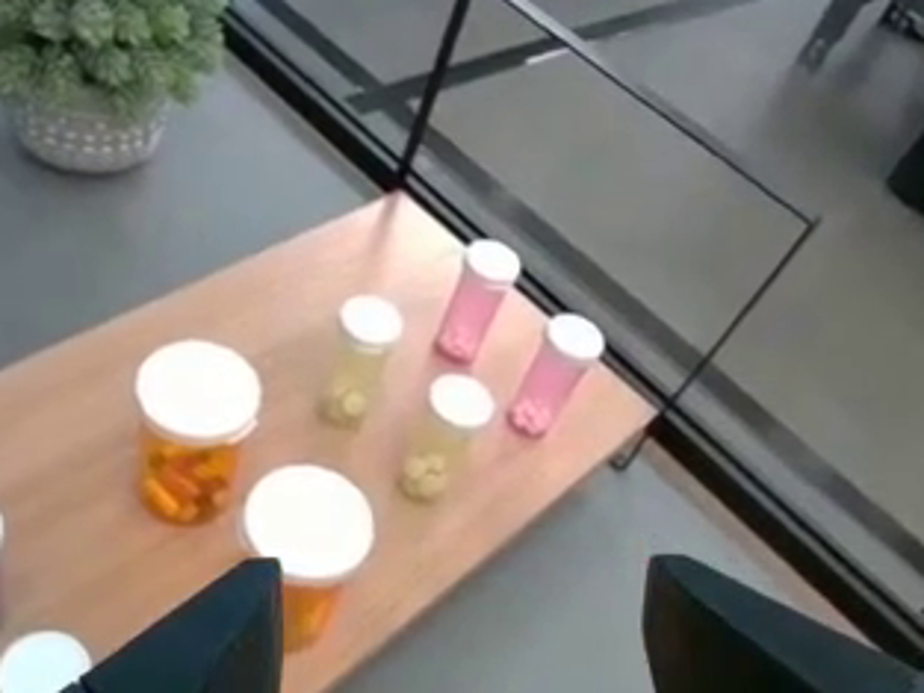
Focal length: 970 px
Measuring x from the photo's centre, increasing to the right, is the cap @ x=305, y=526's horizontal error positive or negative? negative
To spot the cap @ x=305, y=526 near the end of an edge-to-edge sweep of the photo, should the sweep begin at the left or right edge? right
